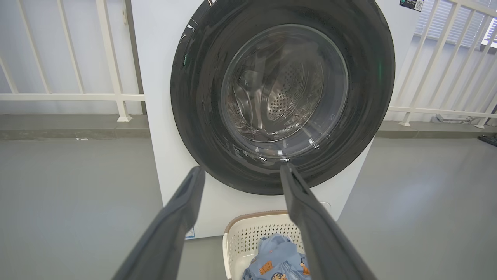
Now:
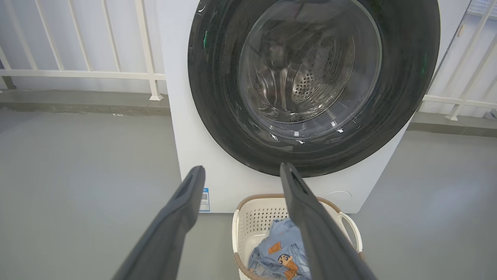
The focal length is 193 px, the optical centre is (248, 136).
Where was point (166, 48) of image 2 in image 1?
[144, 74]
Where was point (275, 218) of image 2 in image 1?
[262, 236]
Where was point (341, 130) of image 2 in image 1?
[317, 147]
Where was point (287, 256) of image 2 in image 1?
[280, 274]
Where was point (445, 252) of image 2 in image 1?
[417, 248]
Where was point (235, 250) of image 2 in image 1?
[228, 274]
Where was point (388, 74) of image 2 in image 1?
[354, 93]
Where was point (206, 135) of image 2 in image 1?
[187, 159]
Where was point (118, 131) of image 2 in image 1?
[83, 157]
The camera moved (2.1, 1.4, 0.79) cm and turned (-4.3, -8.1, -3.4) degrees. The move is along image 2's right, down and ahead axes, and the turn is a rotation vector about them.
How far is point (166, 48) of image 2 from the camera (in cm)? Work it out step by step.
Same point in image 1: (144, 74)
Lens distortion: small
Corrected for the turn = (144, 74) rotated by (4.3, 8.1, 3.4) degrees = (179, 57)
Disparity in x = 179 - 166 = 13 px
Pixels from centre = 179 - 248 = -69 px
Depth = (focal length · move right - pixels from centre · move ahead) / disparity = (193 · 2.1 - (-69) · 0.79) / 13 = (405.3 - (-54.51)) / 13 = 459.81 / 13 = 35.4 cm
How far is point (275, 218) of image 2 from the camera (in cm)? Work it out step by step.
Same point in image 1: (262, 236)
Lens distortion: small
Corrected for the turn = (262, 236) rotated by (4.3, 8.1, 3.4) degrees = (283, 221)
Disparity in x = 283 - 275 = 8 px, too small to triangulate
Depth by eye ≈ 56.6 cm
